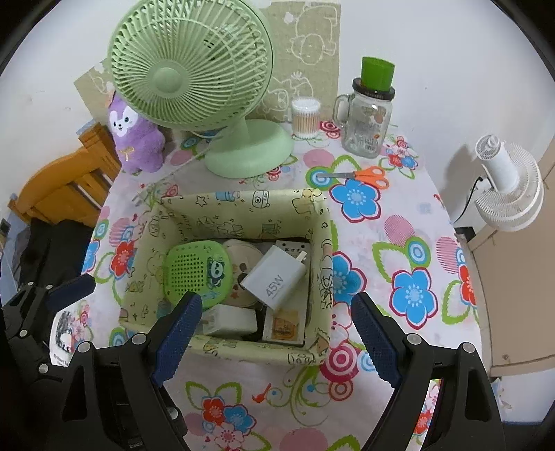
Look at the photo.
Reading across the image the way English is read, which one comes earlier, the white charger block @ [276, 274] or the green desk fan @ [191, 65]? the green desk fan
After turning this image a quarter turn clockwise, is the green desk fan @ [191, 65] below or above the white charger block @ [276, 274]? above
